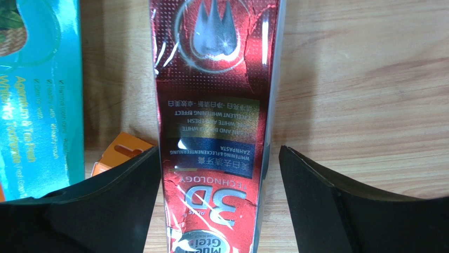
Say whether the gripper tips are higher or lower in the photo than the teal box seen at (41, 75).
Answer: Lower
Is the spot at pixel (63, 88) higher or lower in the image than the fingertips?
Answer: Higher
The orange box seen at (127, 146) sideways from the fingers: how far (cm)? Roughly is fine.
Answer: Left 6 cm
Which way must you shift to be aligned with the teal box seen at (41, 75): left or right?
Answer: Left
